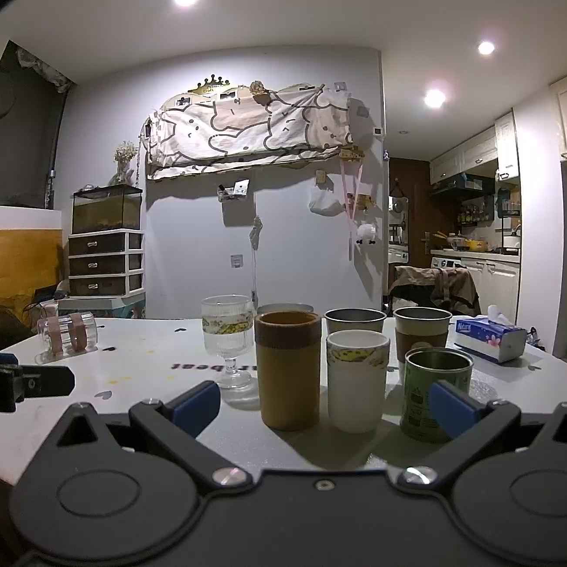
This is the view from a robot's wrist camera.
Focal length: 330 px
Is it correct to say that the tissue pack sits nearer to the camera than the white mug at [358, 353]?
Answer: No.
If a crop box centered on the white mug were slid until it was centered on the tissue pack, would it slide right or left?
Answer: Right.
If the image were flipped horizontally, which would be further left, the white mug or the tissue pack?
Answer: The tissue pack.
